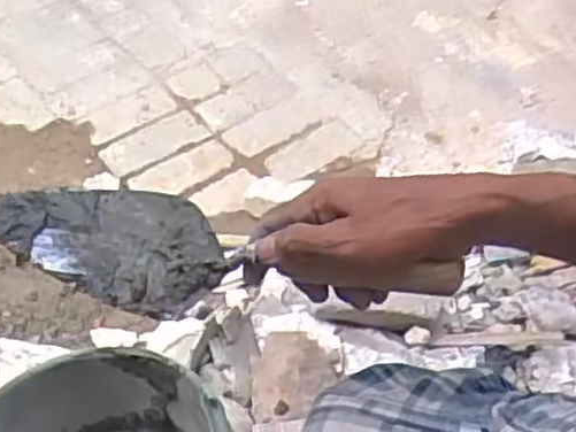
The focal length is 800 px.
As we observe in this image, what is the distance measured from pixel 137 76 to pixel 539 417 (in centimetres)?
121.6

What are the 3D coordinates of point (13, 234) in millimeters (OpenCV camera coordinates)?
(-180, 12, 529)

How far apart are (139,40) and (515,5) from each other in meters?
0.766

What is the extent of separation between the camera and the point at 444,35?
5.345ft

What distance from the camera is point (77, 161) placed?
1.423m

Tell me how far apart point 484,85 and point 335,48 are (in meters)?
0.312

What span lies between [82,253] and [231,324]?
497mm

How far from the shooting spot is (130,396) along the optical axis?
2.649 feet

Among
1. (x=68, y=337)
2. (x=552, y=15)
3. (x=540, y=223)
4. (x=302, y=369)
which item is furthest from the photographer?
(x=552, y=15)

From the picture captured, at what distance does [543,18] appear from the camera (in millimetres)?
1565

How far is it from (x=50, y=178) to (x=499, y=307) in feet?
2.607

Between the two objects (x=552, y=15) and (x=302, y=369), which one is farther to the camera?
(x=552, y=15)

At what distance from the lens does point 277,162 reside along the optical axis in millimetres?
1411

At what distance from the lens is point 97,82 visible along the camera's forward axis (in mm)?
1558

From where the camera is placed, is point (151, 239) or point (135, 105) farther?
point (135, 105)

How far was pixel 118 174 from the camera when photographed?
1.400 meters

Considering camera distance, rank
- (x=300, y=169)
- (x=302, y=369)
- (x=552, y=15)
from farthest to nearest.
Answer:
(x=552, y=15) → (x=300, y=169) → (x=302, y=369)

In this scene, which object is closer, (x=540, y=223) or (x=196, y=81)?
(x=540, y=223)

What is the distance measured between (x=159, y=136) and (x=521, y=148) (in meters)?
0.645

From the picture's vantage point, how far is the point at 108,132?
1481 millimetres

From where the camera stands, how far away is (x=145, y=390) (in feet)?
2.657

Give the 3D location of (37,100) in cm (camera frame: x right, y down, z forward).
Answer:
(-47.8, -22.0, 153.7)

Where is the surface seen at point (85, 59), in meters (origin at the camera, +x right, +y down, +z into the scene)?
(-0.401, -0.311, 1.598)
